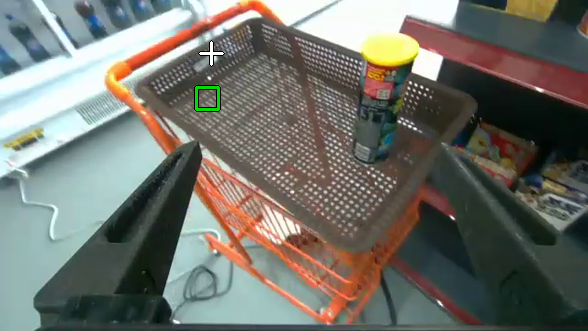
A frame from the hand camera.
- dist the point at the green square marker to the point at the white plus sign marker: 100 mm
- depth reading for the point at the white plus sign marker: 641 mm
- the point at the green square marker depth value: 636 mm
